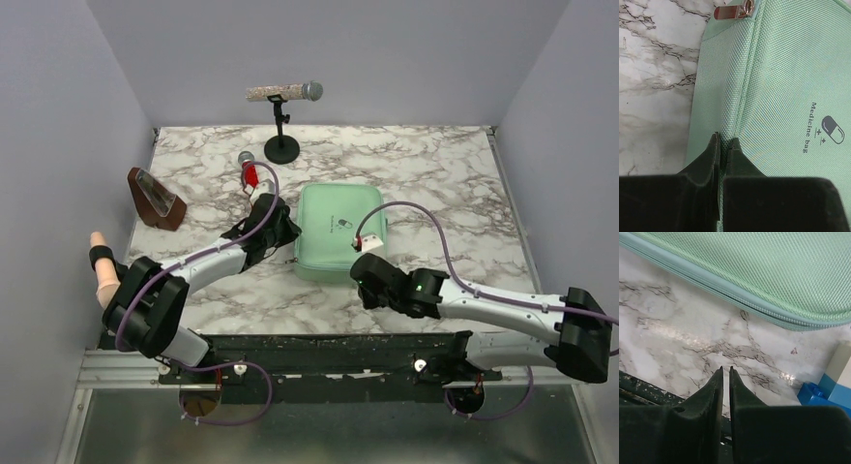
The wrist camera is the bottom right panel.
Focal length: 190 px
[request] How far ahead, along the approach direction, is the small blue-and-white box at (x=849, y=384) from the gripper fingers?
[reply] Still 0.4 in.
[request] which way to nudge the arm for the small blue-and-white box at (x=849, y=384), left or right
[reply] Confirmed: right.
